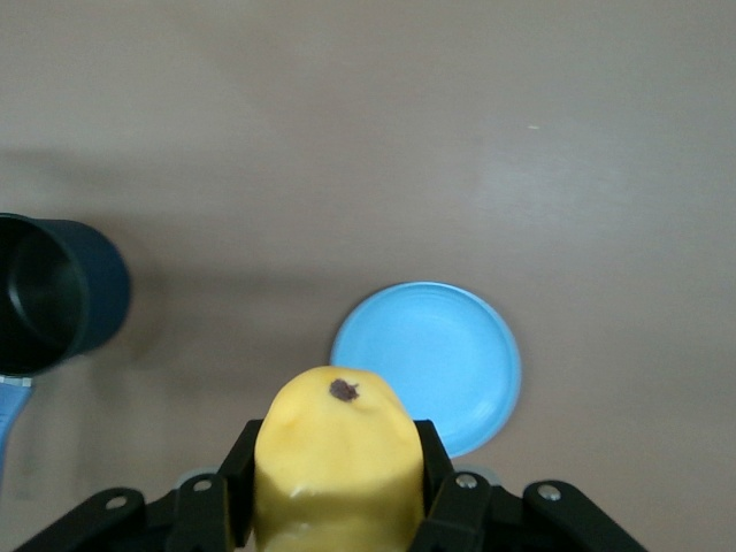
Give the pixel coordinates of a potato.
(334,461)
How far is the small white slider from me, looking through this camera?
I don't see a small white slider.
